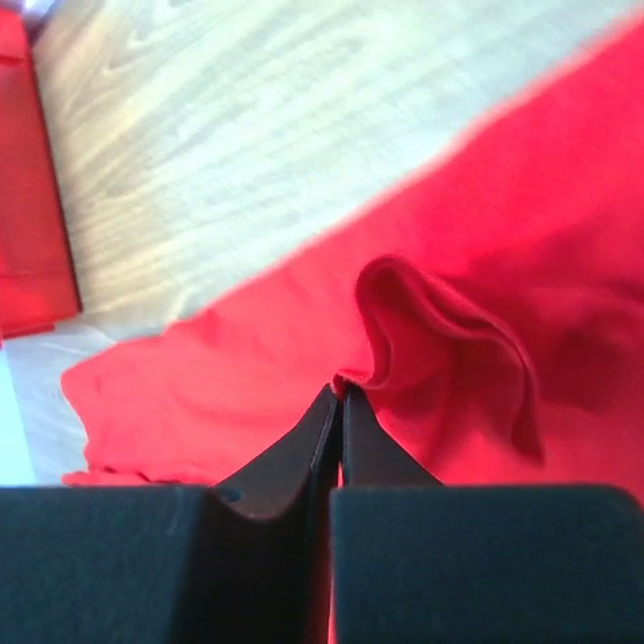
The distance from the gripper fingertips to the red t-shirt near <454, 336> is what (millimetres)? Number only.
45
